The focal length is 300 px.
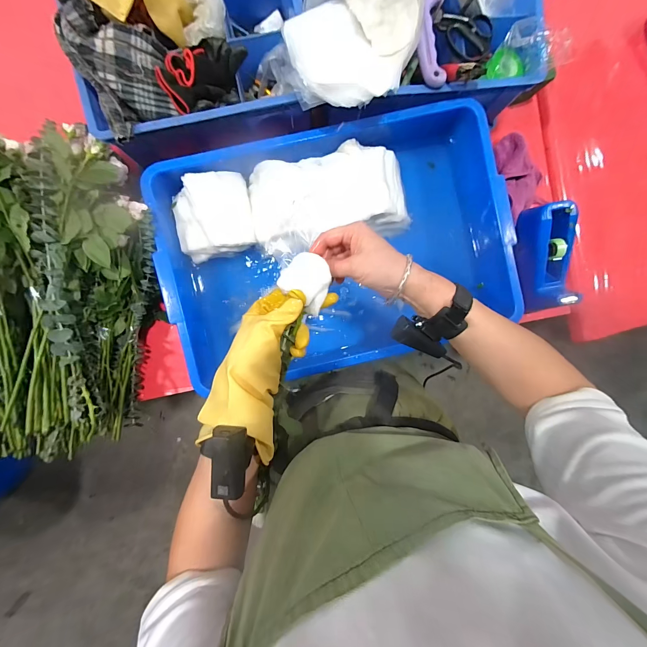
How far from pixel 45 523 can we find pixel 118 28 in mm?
1960

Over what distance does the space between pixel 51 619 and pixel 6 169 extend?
211.0cm

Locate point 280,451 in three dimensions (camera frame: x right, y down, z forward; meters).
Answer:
(-0.065, 0.194, 0.453)

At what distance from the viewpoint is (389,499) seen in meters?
0.254

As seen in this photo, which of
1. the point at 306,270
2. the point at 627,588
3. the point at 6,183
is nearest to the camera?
the point at 627,588

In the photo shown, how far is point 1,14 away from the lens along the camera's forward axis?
666 mm

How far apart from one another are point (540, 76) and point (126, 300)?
78.7 centimetres

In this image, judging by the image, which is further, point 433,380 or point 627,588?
point 433,380

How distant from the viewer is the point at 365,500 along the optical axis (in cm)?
26.0

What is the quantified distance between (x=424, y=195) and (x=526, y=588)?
641 millimetres

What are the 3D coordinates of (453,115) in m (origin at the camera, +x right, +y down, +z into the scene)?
(0.231, -0.368, 0.531)

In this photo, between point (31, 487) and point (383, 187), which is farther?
point (31, 487)

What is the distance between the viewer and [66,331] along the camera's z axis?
0.465m

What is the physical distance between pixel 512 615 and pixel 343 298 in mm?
469

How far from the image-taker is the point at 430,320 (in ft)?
1.166

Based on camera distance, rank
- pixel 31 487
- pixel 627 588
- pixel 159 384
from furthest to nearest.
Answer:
1. pixel 31 487
2. pixel 159 384
3. pixel 627 588

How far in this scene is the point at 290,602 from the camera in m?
0.208

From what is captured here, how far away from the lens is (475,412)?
1.360m

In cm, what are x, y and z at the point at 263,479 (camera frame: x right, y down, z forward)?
(-9.5, 24.5, 47.0)

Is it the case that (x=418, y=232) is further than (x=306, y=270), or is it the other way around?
(x=418, y=232)

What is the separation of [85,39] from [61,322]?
40.9 centimetres

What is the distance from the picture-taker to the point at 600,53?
71.4 cm

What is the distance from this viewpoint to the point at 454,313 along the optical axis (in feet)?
1.100
